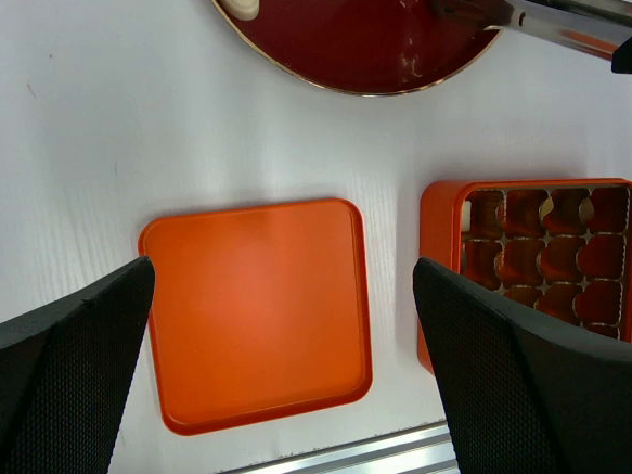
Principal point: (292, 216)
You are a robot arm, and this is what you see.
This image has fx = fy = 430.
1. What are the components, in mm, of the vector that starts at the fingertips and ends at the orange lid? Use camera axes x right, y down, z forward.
(-25, 68, 215)
